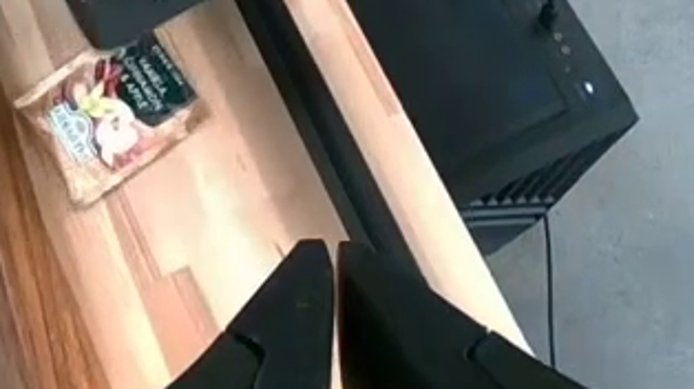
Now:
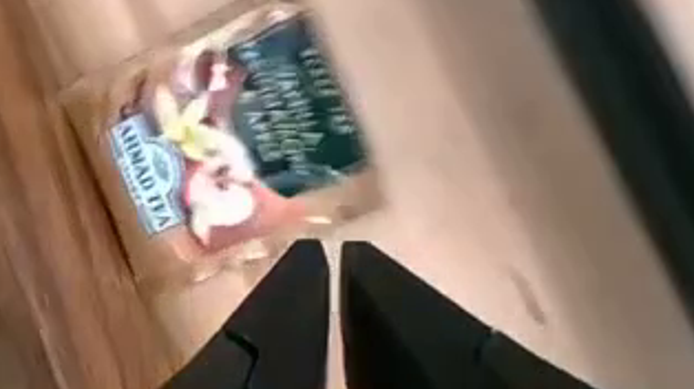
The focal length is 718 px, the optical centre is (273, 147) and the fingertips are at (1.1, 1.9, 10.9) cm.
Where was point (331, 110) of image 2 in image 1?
[171, 74]
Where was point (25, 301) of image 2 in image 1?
out of view
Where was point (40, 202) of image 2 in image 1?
[2, 186]
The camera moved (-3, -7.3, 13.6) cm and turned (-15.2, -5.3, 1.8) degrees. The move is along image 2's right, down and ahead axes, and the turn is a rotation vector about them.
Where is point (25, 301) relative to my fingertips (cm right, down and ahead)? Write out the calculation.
In image 1: out of view, so can't triangulate
Depth ≈ 16.3 cm
Right of the camera = (x - centre x) · depth / focal length = (25 - 273) · 16.3 / 718 = -5.6 cm
Down from the camera = (y - centre y) · depth / focal length = (301 - 147) · 16.3 / 718 = 3.5 cm
From the fingertips = (right, down, depth) - fingertips = (-5.6, 3.5, 16.3) - (1.1, 1.9, 10.9) = (-6.7, 1.6, 5.4) cm
Would closing now pinch that exact spot? no
